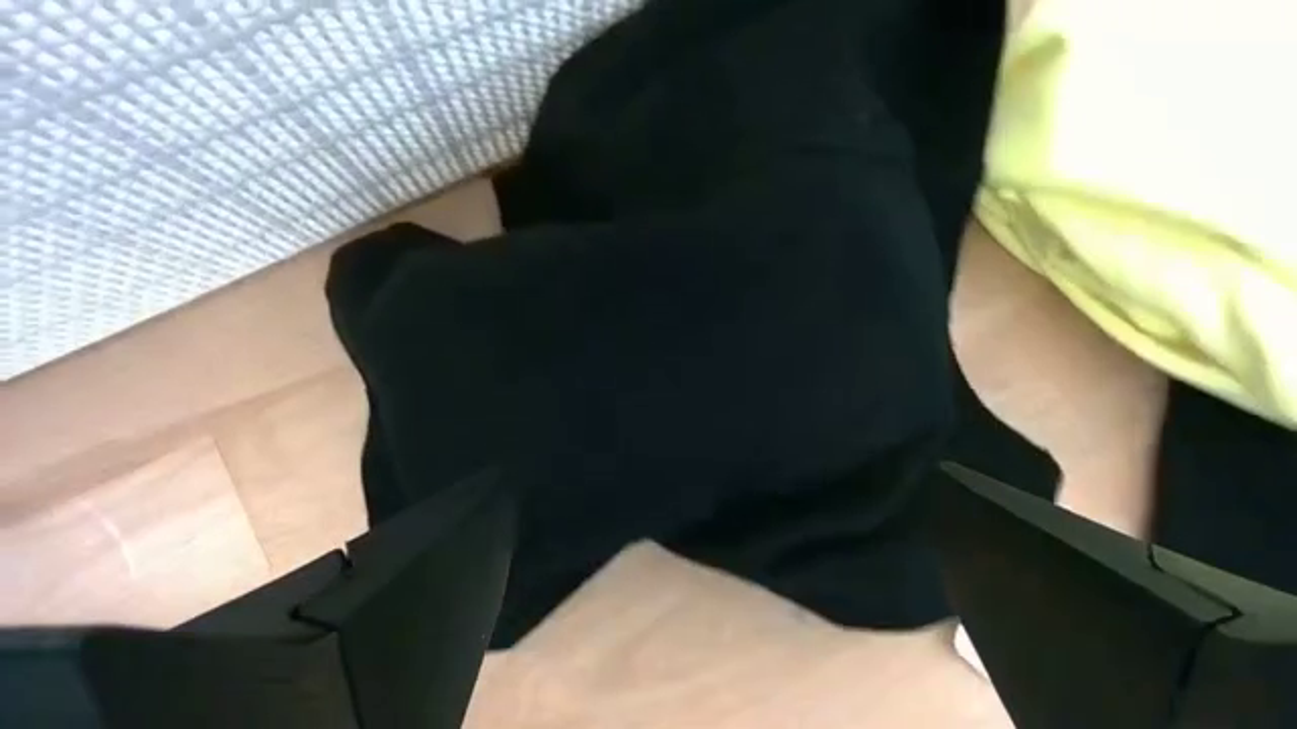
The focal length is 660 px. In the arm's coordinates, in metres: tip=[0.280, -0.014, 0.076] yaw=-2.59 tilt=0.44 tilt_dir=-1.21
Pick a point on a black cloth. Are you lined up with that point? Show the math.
Black cloth: pixel (690, 347)
Going straight down, the gripper lands at: (680, 468)
Error right in the picture ≈ 0.001 m
Error up in the picture ≈ 0.029 m
Picture right, in the arm's axes = (cos(yaw), sin(yaw)) = (cos(-2.59), sin(-2.59)) = (-0.852, -0.524)
Picture up, in the arm's axes = (-sin(yaw), cos(yaw)) = (0.524, -0.852)
Move = error right × picture right + error up × picture up = 0.001 × (-0.852, -0.524) + 0.029 × (0.524, -0.852) = (0.014, -0.025) m
Target = tip + move = (0.280, -0.014) + (0.014, -0.025) = (0.294, -0.039) m
Length of the move = √(0.014² + (-0.025)²) = 0.029 m
Lined up (within 0.02 m)? 0.029 ≥ 0.02, so no
